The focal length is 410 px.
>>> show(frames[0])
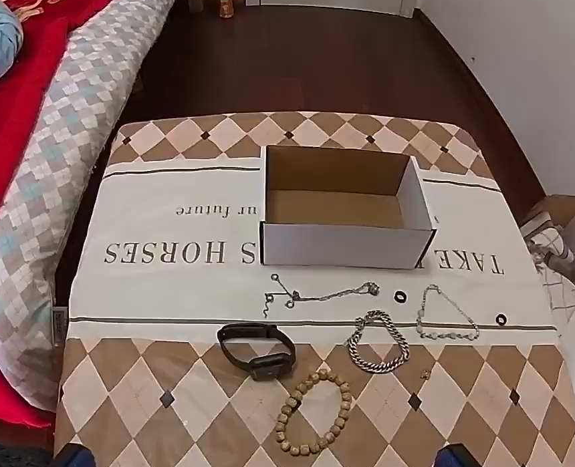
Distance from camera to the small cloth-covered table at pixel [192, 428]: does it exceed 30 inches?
No.
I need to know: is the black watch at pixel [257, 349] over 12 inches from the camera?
Yes.
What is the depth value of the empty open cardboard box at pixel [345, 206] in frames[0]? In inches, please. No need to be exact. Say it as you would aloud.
Twenty inches.
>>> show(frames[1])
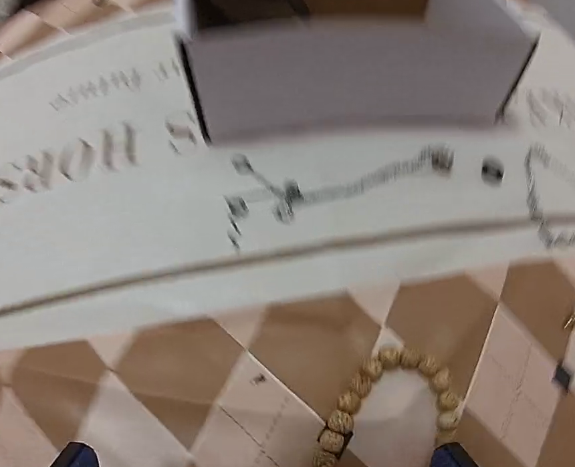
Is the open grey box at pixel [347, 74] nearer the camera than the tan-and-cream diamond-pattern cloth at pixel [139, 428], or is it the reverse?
The tan-and-cream diamond-pattern cloth.
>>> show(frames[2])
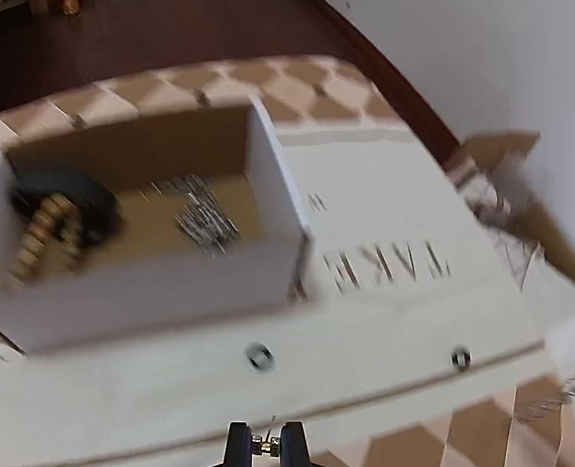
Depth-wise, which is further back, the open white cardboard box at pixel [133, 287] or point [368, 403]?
Point [368, 403].
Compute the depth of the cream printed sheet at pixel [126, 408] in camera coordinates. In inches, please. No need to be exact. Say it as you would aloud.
Eight inches.
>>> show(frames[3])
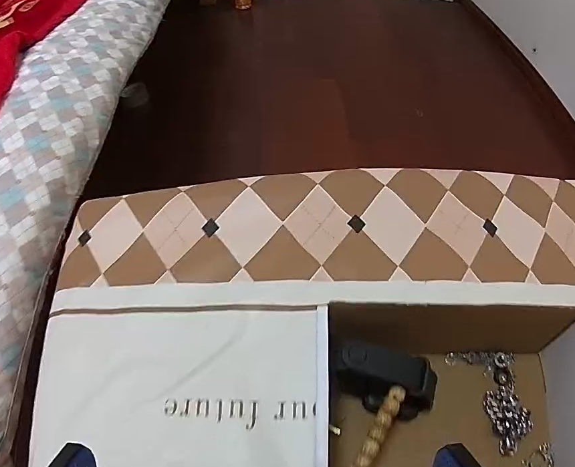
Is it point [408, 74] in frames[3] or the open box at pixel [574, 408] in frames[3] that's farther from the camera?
Point [408, 74] in frames[3].
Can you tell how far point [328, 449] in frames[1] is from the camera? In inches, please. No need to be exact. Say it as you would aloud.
Six inches.
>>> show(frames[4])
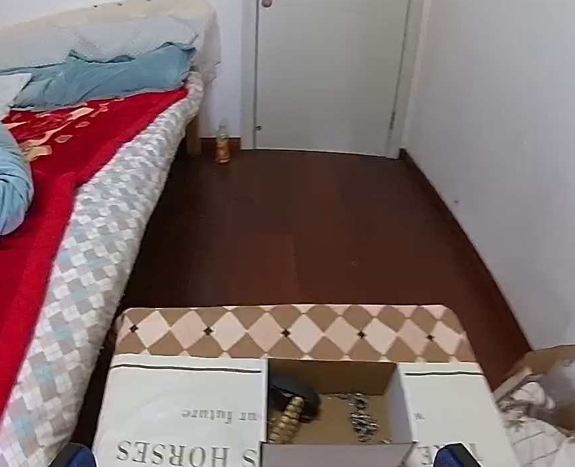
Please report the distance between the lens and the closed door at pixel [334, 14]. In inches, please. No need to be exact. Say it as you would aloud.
Seventy-eight inches.
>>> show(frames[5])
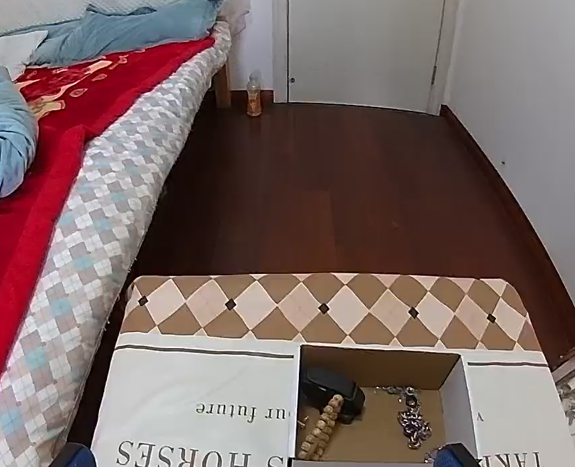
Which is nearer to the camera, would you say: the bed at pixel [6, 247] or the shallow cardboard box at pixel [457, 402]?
The shallow cardboard box.
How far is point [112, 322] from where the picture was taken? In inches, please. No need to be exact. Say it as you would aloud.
Twenty-three inches.
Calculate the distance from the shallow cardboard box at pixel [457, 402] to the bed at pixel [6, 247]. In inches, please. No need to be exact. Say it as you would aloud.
Twenty-six inches.
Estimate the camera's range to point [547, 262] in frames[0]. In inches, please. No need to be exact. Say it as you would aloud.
Thirty-two inches.
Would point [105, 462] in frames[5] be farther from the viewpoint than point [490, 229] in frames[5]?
No.
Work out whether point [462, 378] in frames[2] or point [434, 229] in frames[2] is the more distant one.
Point [434, 229] in frames[2].
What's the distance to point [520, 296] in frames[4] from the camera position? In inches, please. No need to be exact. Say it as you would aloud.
Forty-eight inches.
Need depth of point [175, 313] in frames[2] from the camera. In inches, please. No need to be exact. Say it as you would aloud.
Nine inches.
